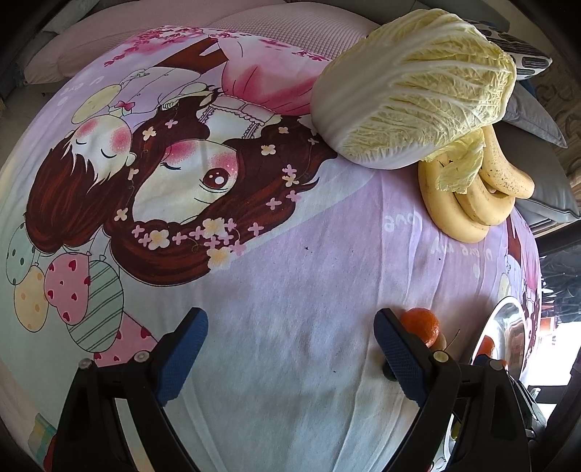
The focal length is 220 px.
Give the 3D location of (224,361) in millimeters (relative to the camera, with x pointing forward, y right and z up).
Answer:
(131, -43, -75)

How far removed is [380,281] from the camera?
0.169 meters

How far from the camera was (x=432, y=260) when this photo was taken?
7.47 inches

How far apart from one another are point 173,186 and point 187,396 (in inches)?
6.12

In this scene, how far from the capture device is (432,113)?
94mm

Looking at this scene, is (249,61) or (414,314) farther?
(249,61)

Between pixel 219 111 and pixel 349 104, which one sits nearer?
pixel 349 104

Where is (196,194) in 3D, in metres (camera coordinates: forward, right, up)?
(0.154, -0.070, 0.041)

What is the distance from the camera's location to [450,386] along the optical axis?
0.048m

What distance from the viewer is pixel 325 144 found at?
7.49 inches

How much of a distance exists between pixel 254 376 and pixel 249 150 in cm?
17.1

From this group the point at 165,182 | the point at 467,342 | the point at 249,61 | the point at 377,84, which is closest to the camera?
the point at 377,84

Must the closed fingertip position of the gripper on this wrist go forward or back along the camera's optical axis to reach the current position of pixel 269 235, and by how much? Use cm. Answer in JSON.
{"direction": "forward", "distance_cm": 2.8}

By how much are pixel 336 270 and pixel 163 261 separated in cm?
12.5

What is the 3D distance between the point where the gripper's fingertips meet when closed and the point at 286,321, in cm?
2.2

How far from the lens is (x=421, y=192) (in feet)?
0.667

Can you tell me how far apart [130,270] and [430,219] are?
0.914ft

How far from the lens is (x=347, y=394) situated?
5.62 inches

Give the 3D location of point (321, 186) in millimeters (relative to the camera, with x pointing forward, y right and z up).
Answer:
(177, 26, 52)

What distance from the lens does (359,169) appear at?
0.191 metres

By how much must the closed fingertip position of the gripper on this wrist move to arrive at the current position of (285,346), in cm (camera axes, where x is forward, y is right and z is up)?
(1.2, -0.3, -3.2)

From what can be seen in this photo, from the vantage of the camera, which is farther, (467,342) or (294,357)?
(467,342)

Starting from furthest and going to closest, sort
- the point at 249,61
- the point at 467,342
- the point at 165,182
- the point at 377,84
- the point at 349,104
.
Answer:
the point at 249,61 > the point at 467,342 > the point at 165,182 > the point at 349,104 > the point at 377,84

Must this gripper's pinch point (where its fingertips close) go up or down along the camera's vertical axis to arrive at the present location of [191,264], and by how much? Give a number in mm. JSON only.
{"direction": "up", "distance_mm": 25}

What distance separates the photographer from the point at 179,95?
16.1 centimetres

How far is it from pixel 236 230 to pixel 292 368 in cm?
10.5
